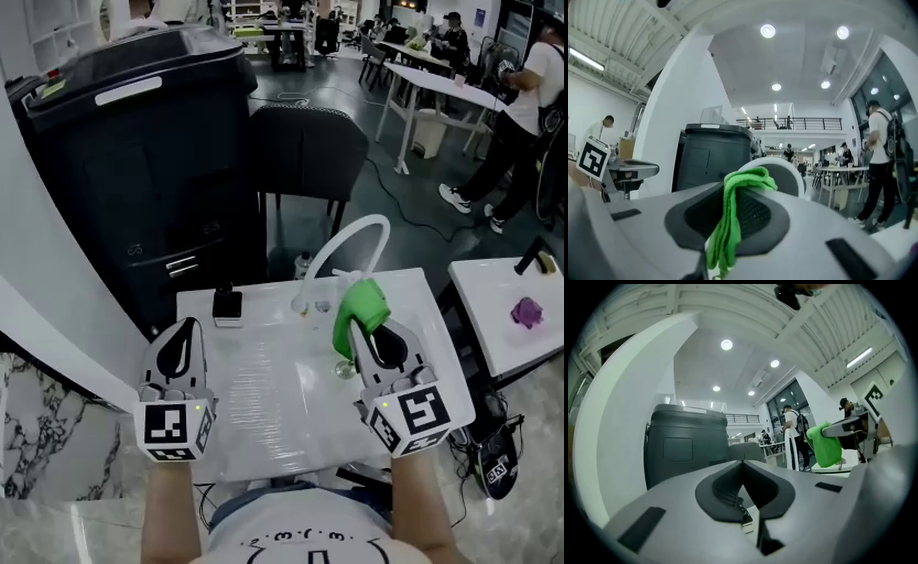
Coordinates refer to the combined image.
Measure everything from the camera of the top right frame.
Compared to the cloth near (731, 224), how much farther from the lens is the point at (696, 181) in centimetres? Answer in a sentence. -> Compared with the cloth near (731, 224), the point at (696, 181) is farther from the lens by 48 cm.
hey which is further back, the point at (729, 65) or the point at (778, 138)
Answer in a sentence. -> Of the point at (729, 65) and the point at (778, 138), the more remote from the camera is the point at (778, 138).
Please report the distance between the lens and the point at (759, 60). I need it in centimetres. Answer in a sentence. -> Measured from the camera, the point at (759, 60) is 350 cm away.
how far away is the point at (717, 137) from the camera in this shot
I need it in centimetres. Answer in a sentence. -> The image puts the point at (717, 137) at a depth of 62 cm.
